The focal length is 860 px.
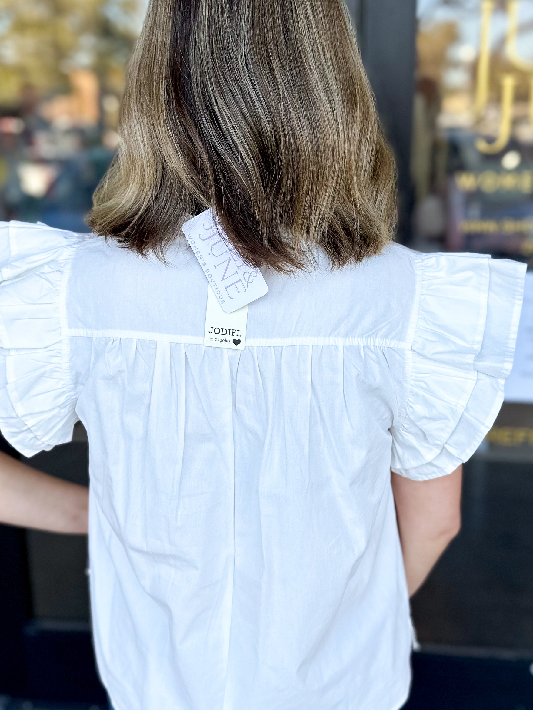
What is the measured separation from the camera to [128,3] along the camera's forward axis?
3.91 metres

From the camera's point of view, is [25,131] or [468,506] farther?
[25,131]

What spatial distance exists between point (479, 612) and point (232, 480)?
1.49m

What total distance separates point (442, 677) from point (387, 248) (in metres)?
1.55

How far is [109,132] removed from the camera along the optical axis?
187 inches

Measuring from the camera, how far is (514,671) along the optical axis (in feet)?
6.99

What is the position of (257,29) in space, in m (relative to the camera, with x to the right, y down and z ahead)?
(-0.01, -0.32, 0.86)

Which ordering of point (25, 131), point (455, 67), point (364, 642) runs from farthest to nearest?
1. point (25, 131)
2. point (455, 67)
3. point (364, 642)

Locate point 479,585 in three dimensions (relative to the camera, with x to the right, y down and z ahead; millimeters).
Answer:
(560, 607, 2233)

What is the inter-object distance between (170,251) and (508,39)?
1.28 meters

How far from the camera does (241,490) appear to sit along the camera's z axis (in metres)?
0.97

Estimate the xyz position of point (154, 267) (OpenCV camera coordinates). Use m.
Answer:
(-0.12, -0.09, 0.92)

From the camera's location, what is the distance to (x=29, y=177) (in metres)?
3.78

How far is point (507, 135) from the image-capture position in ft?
6.29

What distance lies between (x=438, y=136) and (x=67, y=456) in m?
1.07

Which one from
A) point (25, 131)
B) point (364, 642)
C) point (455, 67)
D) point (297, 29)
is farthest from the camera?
point (25, 131)

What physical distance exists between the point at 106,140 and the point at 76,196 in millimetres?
1517

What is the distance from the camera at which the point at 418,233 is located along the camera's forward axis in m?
1.98

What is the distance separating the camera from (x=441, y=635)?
2.22 metres

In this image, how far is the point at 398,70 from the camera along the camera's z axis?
185cm

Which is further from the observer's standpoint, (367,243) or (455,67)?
(455,67)

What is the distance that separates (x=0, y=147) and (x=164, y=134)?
278 cm

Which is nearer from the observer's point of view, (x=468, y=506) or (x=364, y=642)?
(x=364, y=642)
